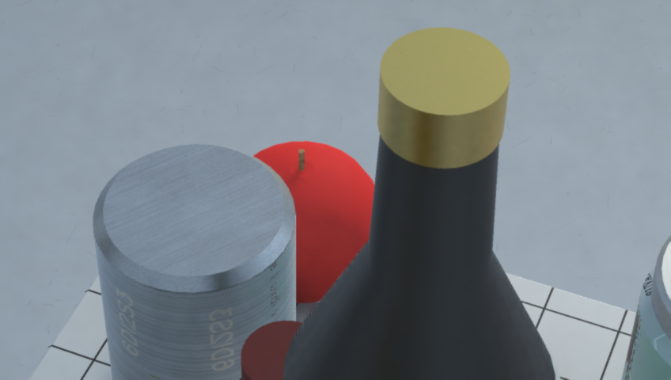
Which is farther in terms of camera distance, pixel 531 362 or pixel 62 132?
pixel 62 132

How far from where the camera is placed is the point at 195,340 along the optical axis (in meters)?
0.621

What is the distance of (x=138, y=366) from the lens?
2.110ft

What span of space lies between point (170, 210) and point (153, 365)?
6.0 cm

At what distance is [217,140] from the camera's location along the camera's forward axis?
1872mm

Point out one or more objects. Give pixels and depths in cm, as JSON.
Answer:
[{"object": "can", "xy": [192, 261], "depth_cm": 60.6}]

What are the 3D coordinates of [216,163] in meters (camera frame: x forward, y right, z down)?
(0.640, -0.044, -0.010)

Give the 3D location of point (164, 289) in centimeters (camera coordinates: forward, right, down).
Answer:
(60.2, -6.0, 3.5)

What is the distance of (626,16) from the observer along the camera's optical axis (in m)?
2.028

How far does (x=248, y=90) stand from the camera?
1928 millimetres

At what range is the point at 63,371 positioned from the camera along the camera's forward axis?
71.0 centimetres

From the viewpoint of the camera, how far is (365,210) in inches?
27.77

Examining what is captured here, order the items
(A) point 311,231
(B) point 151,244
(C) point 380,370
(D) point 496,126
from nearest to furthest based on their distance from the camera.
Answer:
(D) point 496,126 → (C) point 380,370 → (B) point 151,244 → (A) point 311,231

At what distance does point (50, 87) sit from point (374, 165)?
1.252ft

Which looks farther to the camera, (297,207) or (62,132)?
(62,132)

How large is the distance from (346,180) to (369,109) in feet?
3.964

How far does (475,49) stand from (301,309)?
13.74 inches

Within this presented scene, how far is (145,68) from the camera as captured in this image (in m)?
1.951
